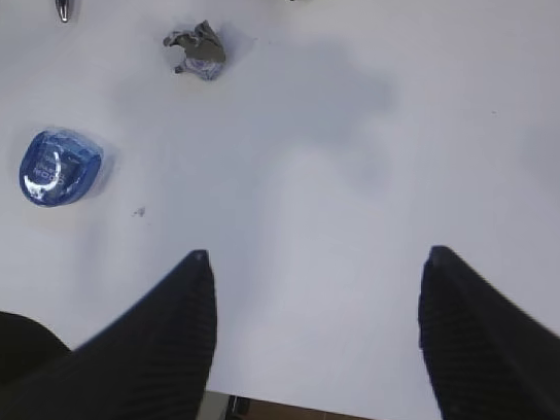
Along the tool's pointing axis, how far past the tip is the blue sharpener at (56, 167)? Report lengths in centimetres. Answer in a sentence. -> In the gripper's forward direction, the gap from the tips to the blue sharpener at (56, 167) measures 16.3 cm.
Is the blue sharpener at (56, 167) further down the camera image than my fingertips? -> No.
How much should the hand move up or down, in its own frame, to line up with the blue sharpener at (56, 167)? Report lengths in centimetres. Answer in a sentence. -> The gripper's vertical error to the blue sharpener at (56, 167), expressed in its own frame, is 5.1 cm down.
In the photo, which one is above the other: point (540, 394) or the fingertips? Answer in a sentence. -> The fingertips appear above point (540, 394) in the photo.
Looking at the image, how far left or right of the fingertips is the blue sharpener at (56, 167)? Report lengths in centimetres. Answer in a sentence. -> Relative to the jaws, the side-to-side position of the blue sharpener at (56, 167) is 14.3 cm left.
